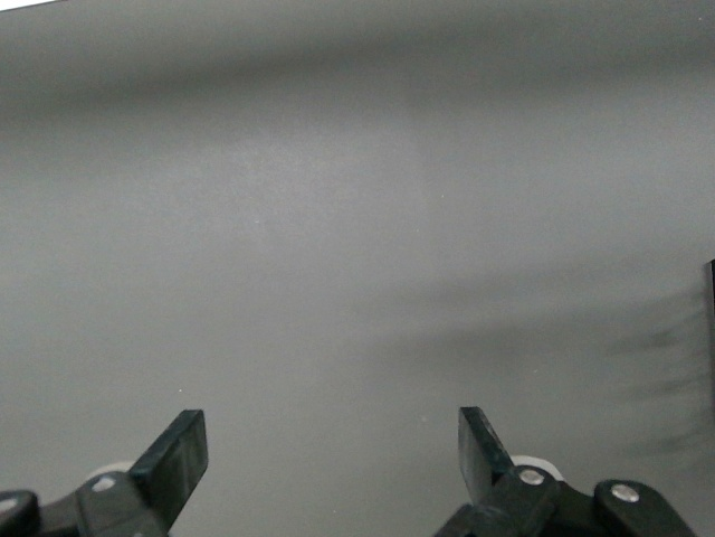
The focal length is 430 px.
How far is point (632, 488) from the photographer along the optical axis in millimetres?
96

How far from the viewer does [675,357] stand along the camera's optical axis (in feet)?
1.814

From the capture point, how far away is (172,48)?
519 mm

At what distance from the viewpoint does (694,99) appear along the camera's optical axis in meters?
0.509

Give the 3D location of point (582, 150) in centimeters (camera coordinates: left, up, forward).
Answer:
(-26.8, 14.9, 52.1)

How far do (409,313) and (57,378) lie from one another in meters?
0.483

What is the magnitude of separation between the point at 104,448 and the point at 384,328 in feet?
1.391

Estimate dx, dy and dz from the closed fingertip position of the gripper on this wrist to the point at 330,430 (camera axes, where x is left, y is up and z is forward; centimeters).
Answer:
(3.1, -14.8, 41.6)

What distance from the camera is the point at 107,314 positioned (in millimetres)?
567

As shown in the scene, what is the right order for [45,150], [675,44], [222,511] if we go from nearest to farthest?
[675,44] → [45,150] → [222,511]

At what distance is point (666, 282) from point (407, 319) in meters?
0.329

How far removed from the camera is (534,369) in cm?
56.0

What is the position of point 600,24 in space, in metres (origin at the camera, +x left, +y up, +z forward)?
(-0.279, 0.290, 0.500)

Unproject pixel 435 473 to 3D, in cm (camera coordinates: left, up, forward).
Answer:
(-10.1, -27.2, 58.4)

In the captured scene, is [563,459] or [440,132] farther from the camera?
[563,459]

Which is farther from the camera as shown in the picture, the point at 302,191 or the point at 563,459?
the point at 563,459

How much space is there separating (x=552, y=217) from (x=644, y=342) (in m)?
0.204

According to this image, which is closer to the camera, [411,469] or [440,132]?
[440,132]

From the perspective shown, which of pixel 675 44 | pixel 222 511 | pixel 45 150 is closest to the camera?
pixel 675 44

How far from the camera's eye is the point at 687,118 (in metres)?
0.512

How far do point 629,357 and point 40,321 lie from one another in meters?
0.775

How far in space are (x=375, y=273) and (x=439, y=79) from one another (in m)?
0.245

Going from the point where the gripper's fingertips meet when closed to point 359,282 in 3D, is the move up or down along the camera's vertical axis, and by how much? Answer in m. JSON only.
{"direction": "up", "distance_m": 0.051}

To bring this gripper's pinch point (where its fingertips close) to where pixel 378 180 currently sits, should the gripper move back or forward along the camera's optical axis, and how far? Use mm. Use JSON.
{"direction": "forward", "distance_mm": 369}

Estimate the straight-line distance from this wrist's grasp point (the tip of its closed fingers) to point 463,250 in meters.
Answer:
0.412

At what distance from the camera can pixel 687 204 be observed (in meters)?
0.526

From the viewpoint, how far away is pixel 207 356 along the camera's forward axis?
57.1 centimetres
